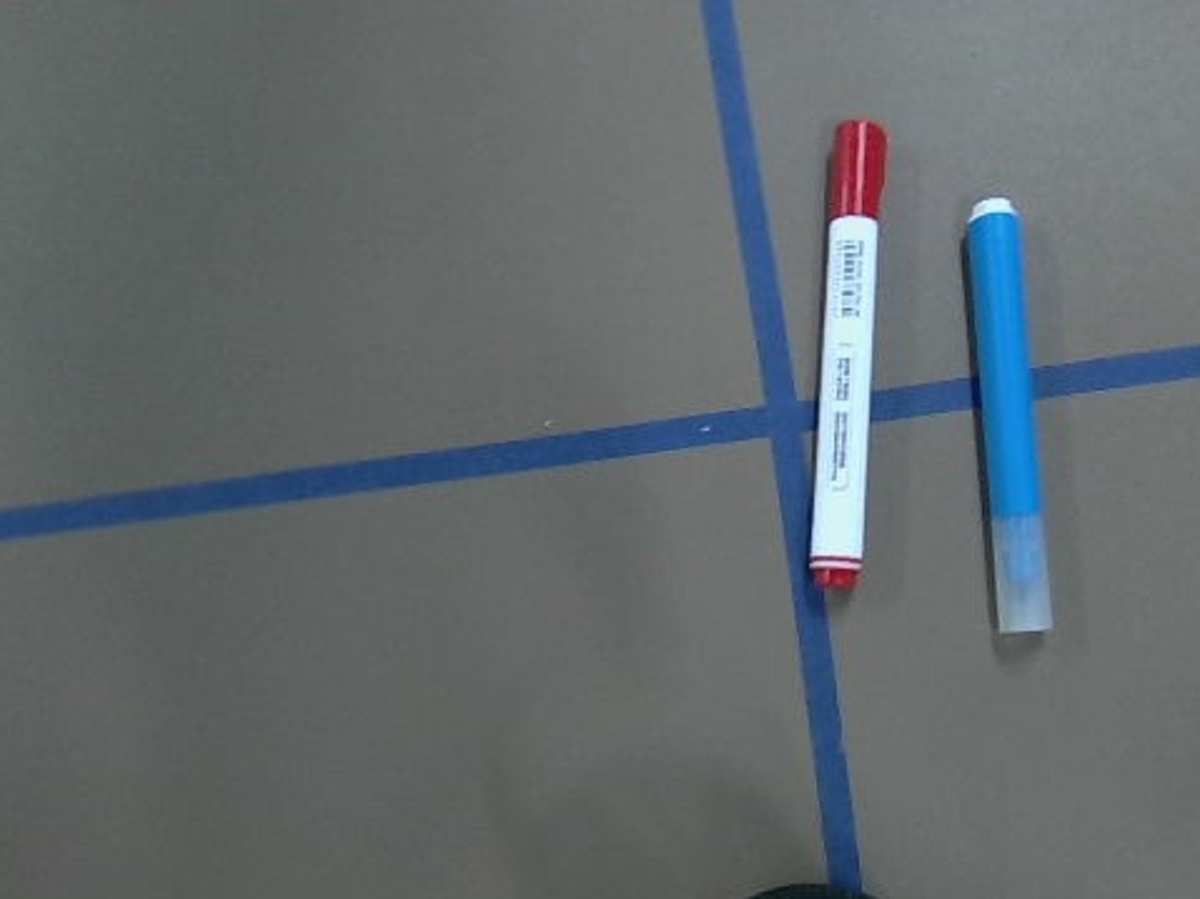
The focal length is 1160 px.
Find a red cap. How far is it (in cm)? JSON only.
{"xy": [863, 138], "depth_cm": 35.4}
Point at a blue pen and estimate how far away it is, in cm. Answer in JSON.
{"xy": [995, 226], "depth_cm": 35.0}
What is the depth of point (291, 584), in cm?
36.5
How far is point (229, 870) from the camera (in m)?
0.359
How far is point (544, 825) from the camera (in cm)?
35.6
